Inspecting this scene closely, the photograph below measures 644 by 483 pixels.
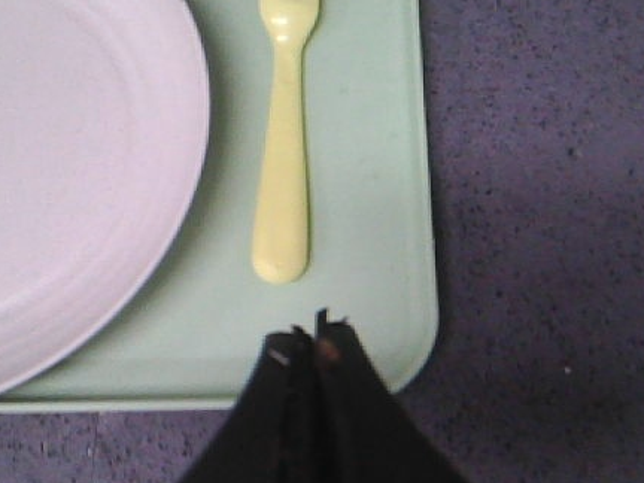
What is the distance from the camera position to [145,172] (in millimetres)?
299

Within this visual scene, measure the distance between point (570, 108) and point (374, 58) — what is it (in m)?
0.083

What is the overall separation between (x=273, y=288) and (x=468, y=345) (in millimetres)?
77

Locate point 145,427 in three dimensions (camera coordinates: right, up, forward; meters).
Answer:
(-0.066, -0.069, 0.279)

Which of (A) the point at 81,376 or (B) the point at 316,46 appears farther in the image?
(B) the point at 316,46

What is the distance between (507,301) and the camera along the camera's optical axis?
287 millimetres

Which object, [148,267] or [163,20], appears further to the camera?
[163,20]

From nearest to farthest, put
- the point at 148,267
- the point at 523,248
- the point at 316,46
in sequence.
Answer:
the point at 148,267 < the point at 523,248 < the point at 316,46

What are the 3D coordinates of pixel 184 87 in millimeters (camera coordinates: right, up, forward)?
(-56, 63, 294)

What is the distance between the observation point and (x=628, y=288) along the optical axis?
0.287 m

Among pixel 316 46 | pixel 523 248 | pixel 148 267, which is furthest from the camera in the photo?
pixel 316 46

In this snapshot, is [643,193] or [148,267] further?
[643,193]

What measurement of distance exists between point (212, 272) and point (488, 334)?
0.109 m

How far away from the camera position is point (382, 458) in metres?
0.079

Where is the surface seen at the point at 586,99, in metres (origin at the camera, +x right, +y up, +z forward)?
(0.110, 0.059, 0.306)

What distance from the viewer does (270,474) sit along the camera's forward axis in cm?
7.6

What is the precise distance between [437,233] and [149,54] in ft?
0.471

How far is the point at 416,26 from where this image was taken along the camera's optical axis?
0.304 meters

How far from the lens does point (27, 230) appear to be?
0.293m

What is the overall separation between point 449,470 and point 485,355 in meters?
0.211

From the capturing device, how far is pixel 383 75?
12.13 inches

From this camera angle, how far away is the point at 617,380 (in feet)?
0.916

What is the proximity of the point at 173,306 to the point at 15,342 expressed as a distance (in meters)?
0.059
